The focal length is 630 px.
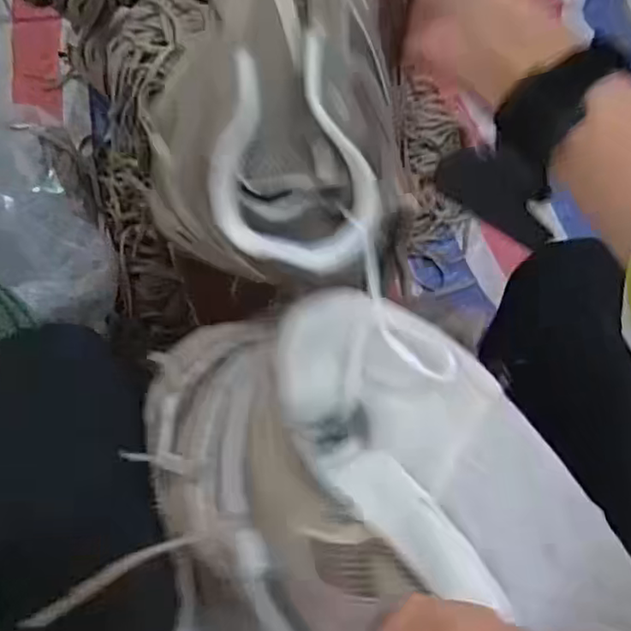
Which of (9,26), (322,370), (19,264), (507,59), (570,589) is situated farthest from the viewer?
(9,26)

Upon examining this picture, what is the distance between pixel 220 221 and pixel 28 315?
0.290m

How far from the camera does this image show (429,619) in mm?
231

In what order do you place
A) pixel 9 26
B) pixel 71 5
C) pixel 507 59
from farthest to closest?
pixel 9 26
pixel 71 5
pixel 507 59

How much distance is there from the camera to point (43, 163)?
0.771 metres

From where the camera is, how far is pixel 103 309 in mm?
713

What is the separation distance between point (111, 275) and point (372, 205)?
19.37 inches

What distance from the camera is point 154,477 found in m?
0.344

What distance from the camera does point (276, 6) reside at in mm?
359

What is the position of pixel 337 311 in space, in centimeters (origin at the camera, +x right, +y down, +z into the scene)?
(1.2, -0.2, 33.8)

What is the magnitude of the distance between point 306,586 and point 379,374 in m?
0.132

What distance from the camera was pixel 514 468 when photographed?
298mm

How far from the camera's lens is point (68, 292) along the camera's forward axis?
632 mm

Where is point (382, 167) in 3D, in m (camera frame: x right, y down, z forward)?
(0.038, -0.085, 0.362)

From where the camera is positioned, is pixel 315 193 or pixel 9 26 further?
pixel 9 26

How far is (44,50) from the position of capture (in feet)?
3.416

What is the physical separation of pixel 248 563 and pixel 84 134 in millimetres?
829

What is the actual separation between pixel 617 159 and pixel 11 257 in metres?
0.586

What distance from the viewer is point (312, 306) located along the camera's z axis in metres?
0.316

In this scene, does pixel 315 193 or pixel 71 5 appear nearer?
pixel 315 193

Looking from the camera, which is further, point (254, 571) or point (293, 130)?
point (293, 130)

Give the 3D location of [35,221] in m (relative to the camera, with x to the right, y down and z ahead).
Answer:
(-0.316, -0.106, 0.698)

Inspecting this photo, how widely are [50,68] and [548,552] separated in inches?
42.63
